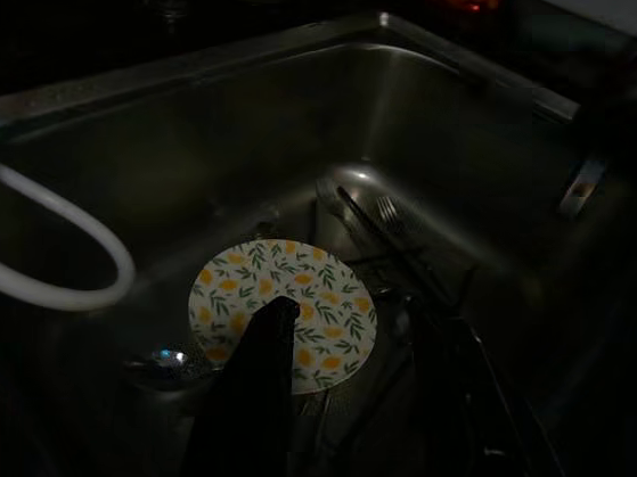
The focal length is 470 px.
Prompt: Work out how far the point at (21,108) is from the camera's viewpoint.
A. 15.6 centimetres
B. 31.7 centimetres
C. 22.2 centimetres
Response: B

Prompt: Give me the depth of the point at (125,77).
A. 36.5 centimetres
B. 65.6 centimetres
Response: A

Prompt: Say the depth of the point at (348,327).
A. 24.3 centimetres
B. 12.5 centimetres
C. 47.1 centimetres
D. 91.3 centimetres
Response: C

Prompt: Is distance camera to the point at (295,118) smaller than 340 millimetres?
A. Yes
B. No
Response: B

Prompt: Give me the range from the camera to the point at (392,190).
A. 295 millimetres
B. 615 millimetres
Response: B

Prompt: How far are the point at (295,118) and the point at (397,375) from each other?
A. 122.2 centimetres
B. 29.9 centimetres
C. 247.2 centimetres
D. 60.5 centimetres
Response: B

